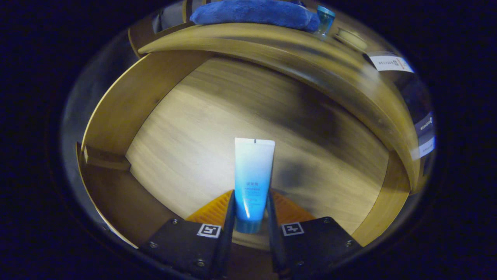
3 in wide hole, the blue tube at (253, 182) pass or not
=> yes
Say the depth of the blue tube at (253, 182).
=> about 4.6 in
